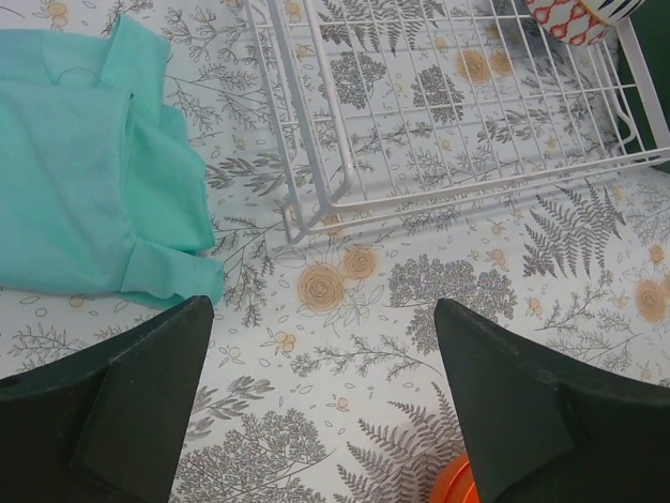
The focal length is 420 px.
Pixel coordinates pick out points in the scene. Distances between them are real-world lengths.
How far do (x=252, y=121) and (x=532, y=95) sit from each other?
306mm

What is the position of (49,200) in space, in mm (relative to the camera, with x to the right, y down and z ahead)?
(-192, -34, 276)

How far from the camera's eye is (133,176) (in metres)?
0.276

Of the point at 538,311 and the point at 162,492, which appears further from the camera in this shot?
the point at 538,311

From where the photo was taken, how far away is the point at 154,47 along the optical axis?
32.2cm

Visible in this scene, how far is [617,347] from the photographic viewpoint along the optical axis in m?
0.425

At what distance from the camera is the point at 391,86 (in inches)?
16.00

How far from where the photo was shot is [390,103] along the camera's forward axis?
1.320ft

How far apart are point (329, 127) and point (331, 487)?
29.7 cm

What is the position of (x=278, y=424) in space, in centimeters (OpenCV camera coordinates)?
(-4.2, 13.1, 31.4)

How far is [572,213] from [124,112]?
1.396 ft

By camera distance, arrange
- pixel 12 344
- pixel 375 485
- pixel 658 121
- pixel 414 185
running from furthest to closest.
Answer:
1. pixel 658 121
2. pixel 414 185
3. pixel 375 485
4. pixel 12 344

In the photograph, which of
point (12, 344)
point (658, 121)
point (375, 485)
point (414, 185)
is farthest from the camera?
point (658, 121)

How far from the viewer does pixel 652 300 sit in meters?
0.453

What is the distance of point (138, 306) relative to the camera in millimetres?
301

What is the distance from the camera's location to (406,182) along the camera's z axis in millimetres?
390

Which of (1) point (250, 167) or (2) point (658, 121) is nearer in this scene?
(1) point (250, 167)

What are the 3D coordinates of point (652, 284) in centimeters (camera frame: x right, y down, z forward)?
(34.5, 3.5, 45.8)

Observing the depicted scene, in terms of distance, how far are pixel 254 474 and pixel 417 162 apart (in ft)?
0.980

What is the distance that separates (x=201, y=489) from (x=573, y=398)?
0.295 metres

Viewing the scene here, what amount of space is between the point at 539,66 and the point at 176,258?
17.43 inches

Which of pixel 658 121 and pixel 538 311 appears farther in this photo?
pixel 658 121

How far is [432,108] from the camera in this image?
1.364 ft
